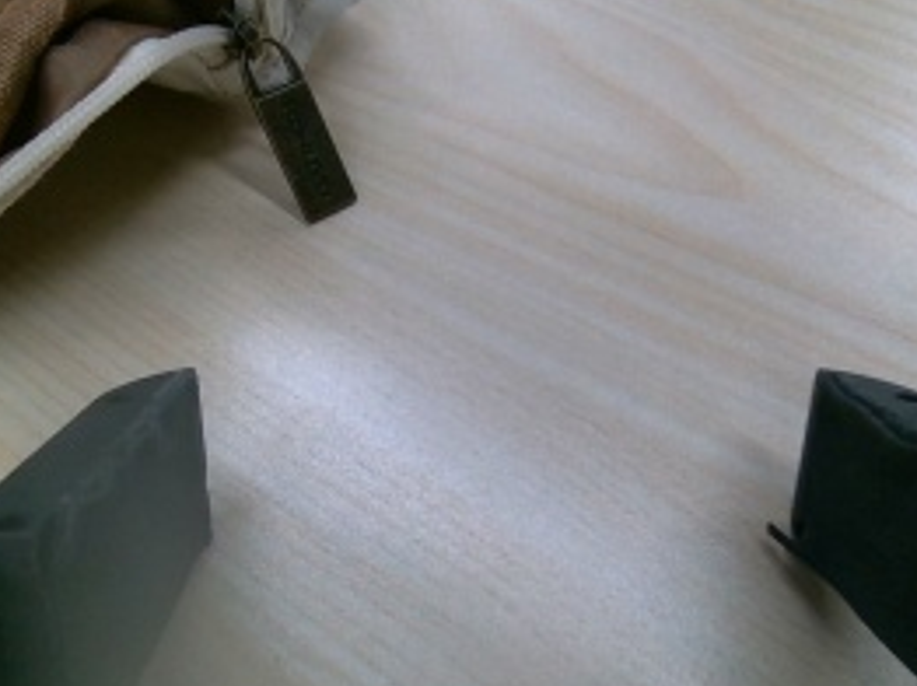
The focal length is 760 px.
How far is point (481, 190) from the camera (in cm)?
13.8
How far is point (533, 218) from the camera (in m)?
0.14
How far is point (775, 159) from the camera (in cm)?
14.3
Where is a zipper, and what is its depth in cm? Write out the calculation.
Location: (285, 106)
Edge pixels: (242, 15), (334, 212)
Span in pixels = √((334 − 242)² + (212 − 15)²) = 217 px
Real span ≈ 3.4 cm
Distance = focal length × real span / span in pixels = 760 × 3.4 / 217 = 11.9 cm
